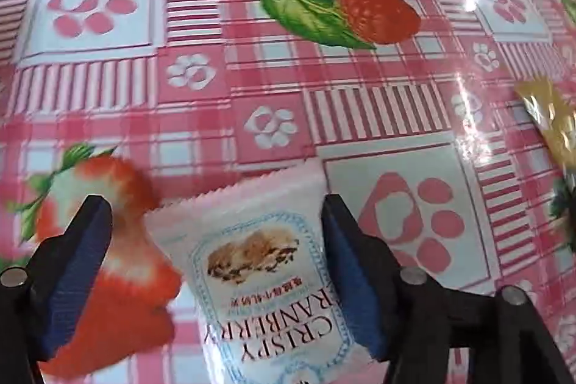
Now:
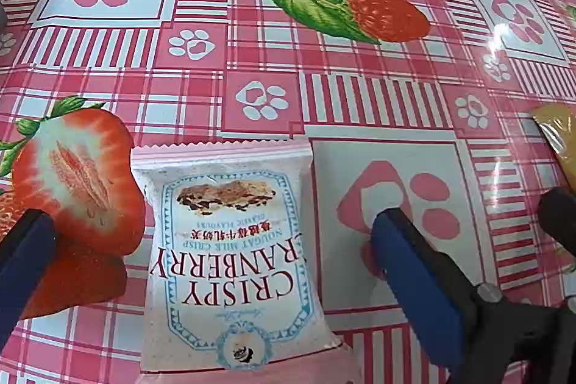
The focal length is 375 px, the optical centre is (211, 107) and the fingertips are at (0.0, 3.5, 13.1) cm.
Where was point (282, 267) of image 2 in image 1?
[319, 313]
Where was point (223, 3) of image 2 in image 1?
[215, 20]
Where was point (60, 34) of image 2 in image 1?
[50, 73]
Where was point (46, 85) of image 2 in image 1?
[48, 135]
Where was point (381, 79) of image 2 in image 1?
[381, 87]
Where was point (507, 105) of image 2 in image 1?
[499, 94]
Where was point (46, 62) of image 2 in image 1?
[42, 108]
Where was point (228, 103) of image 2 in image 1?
[240, 133]
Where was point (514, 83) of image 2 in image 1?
[503, 70]
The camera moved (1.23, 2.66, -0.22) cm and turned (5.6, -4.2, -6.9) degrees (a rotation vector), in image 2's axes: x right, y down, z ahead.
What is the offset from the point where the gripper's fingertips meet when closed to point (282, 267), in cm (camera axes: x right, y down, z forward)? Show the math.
In image 1: (319, 313)
Lens distortion: too large to triangulate
Depth by eye ≈ 8.4 cm
Right of the camera ≈ 1.7 cm
Down from the camera ≈ 3.9 cm
Offset = (right, down, depth) − fingertips = (1.7, 3.9, 8.4) − (0.0, 3.5, 13.1) = (1.7, 0.4, -4.7) cm
Between the fingers? maybe
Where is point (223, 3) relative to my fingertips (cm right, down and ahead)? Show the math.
In image 1: (215, 20)
Lens distortion: small
Without the rotation = (215, 20) rotated by (-5.6, 4.2, 6.9) degrees = (250, 60)
Disparity in y = 60 − 3 = 57 px
Pixels from centre = 60 − 107 = -47 px
Depth = (focal length × move down − pixels from centre × move ahead) / disparity = (375 × 2.66 − (-47) × (-0.22)) / 57 = (997.5 − 10.34) / 57 = 987.16 / 57 = 17.3 cm
Right of the camera = (x − centre x) × depth / focal length = (223 − 211) × 17.3 / 375 = 0.6 cm
Down from the camera = (y − centre y) × depth / focal length = (3 − 107) × 17.3 / 375 = -4.8 cm
Offset = (right, down, depth) − fingertips = (0.6, -4.8, 17.3) − (0.0, 3.5, 13.1) = (0.6, -8.3, 4.2) cm
Between the fingers? no
